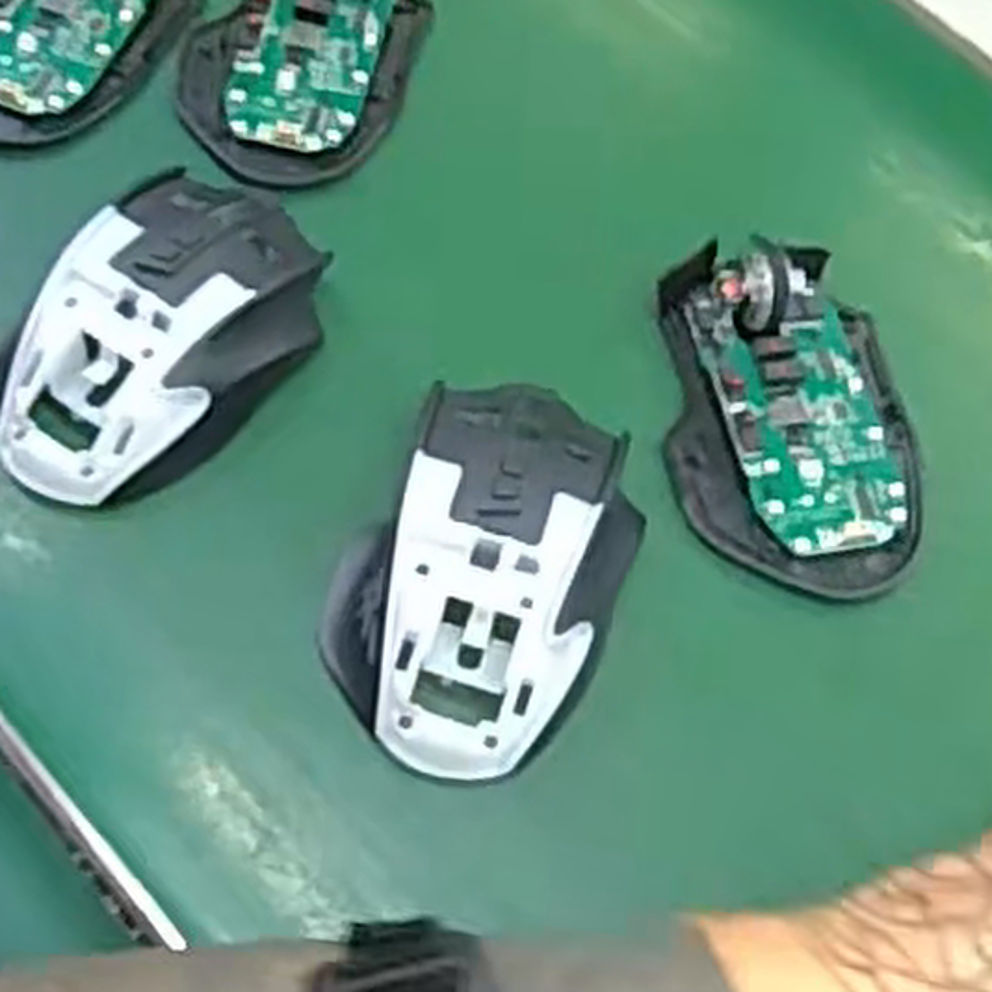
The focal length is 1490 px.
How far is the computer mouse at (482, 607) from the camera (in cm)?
40.9
